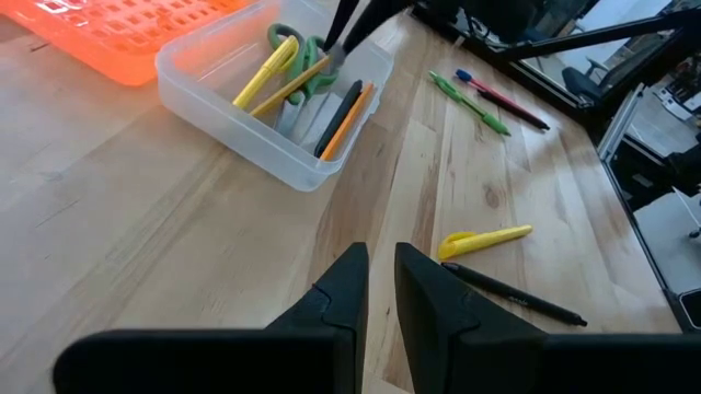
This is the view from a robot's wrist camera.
gripper line-up move for the black pen at (341, 109) ... Left 2.1 cm / up 2.3 cm.
camera range to the yellow marker at (266, 67) ... 28.9 cm.
shift to point the fingers at the yellow marker at (266, 67) ... Left 8.1 cm / up 5.9 cm.
